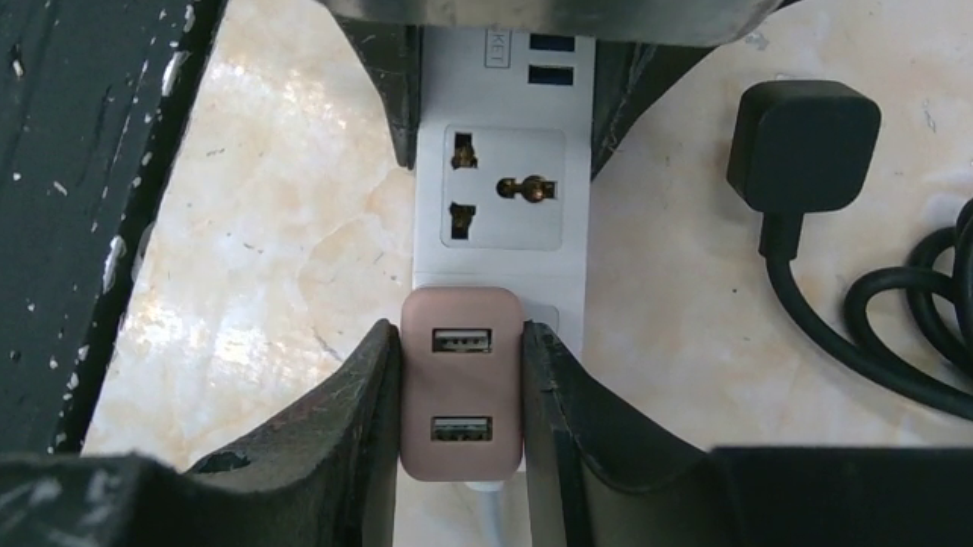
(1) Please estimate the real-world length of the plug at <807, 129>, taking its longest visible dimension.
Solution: Somewhere around 5.3 cm.
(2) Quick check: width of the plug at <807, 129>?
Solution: It measures about 3.7 cm.
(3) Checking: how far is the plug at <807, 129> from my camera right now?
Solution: Close to 17.7 cm.
